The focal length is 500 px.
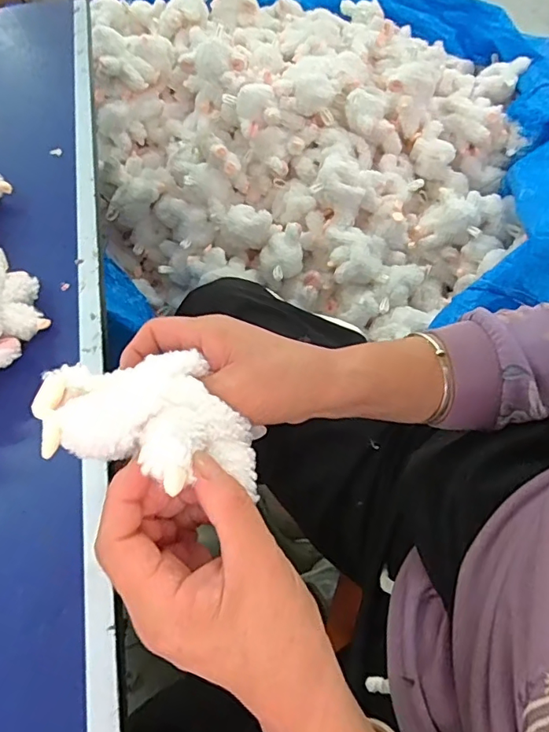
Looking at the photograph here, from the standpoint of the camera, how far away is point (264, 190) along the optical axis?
0.897 meters

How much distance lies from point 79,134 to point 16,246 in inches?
6.58

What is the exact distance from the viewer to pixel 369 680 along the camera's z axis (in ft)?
1.283

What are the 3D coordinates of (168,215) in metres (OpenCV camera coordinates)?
(-0.188, -0.272, 0.876)

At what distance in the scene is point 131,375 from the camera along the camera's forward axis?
0.284 meters

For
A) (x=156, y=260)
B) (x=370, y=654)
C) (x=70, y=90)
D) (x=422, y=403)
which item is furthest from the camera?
(x=156, y=260)

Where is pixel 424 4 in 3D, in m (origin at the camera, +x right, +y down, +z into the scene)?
(0.320, -0.775, 1.018)

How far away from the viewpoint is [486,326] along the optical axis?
1.190ft

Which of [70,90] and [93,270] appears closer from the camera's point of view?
[93,270]

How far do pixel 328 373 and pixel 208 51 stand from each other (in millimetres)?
768

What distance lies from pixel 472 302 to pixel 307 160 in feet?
1.346

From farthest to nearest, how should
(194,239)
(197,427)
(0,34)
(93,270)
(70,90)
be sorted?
1. (194,239)
2. (0,34)
3. (70,90)
4. (93,270)
5. (197,427)

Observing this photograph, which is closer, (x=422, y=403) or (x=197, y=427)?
(x=197, y=427)

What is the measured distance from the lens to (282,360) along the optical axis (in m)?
0.306

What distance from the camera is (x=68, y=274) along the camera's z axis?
470 millimetres

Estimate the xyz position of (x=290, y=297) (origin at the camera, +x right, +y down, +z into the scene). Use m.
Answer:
(0.027, -0.118, 0.832)

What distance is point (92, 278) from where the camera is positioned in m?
0.469

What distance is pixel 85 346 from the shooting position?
0.434 metres

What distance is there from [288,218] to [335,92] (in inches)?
8.89

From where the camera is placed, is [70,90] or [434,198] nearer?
[70,90]

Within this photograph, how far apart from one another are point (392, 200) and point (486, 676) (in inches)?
27.07

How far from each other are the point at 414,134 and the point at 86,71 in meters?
0.540

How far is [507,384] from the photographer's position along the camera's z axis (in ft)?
1.155
